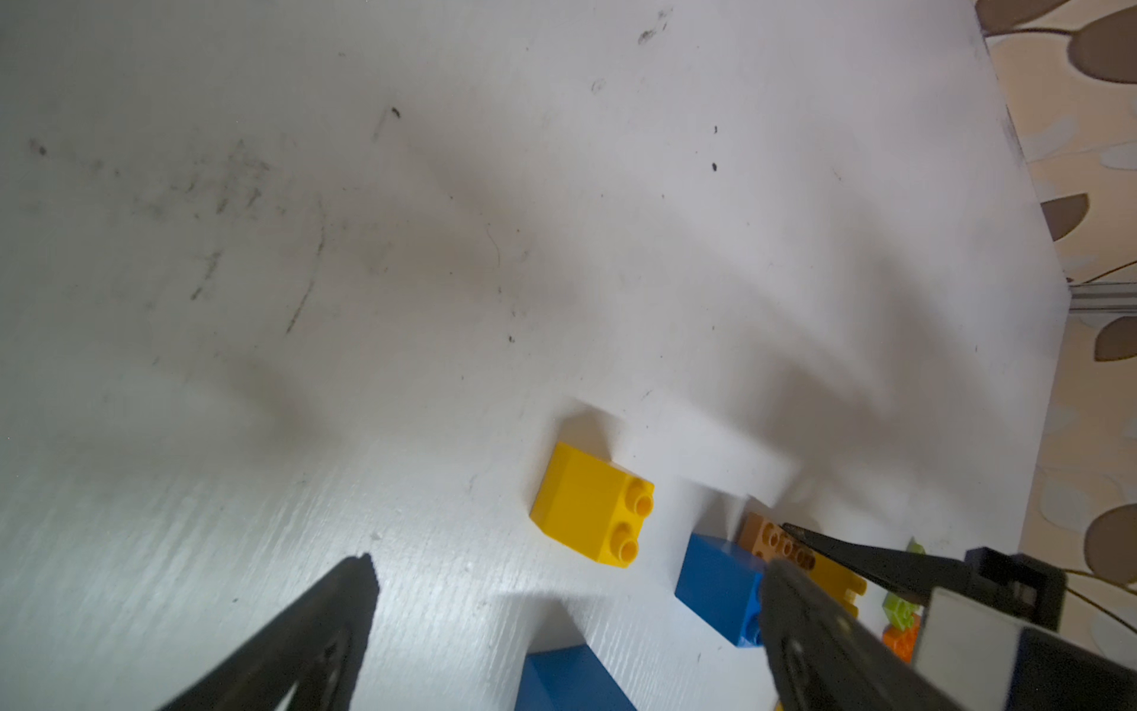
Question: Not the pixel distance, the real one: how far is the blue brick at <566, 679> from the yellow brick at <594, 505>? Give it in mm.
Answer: I'd say 71 millimeters.

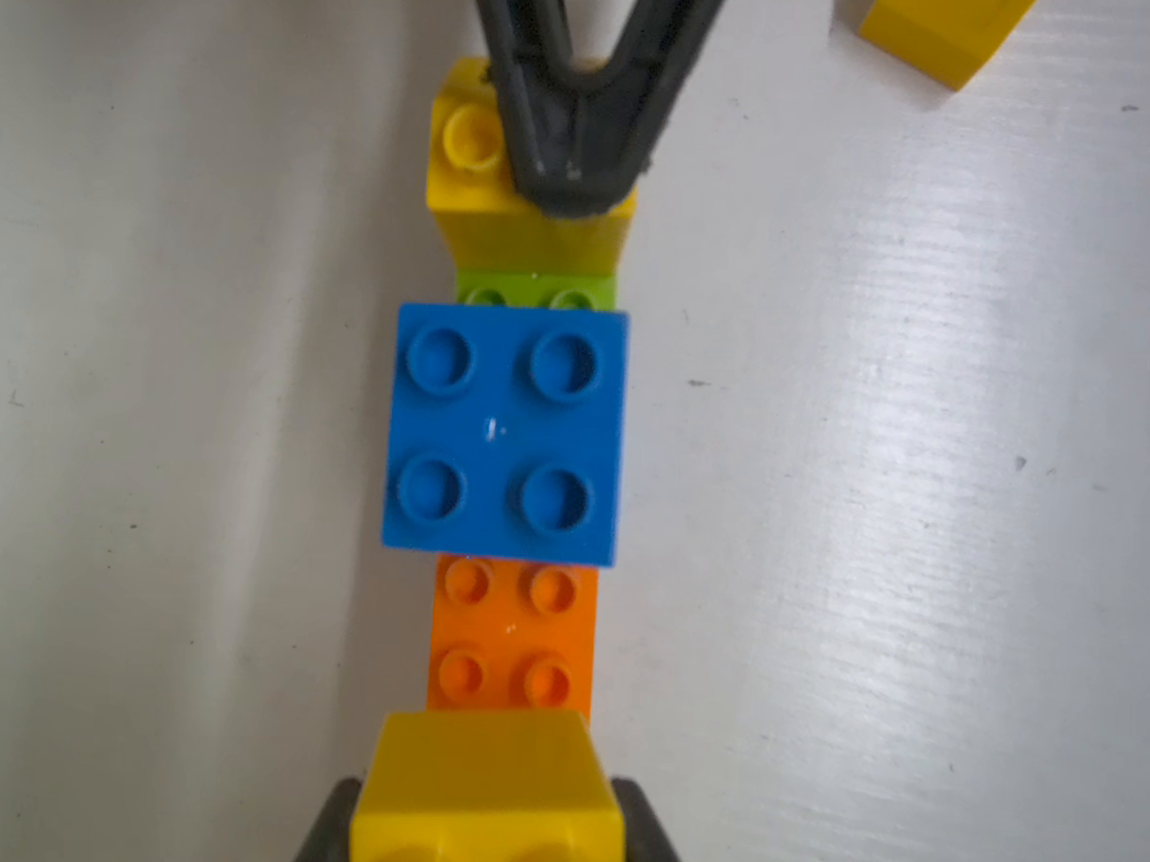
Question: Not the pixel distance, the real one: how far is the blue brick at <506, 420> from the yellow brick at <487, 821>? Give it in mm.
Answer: I'd say 52 millimeters.

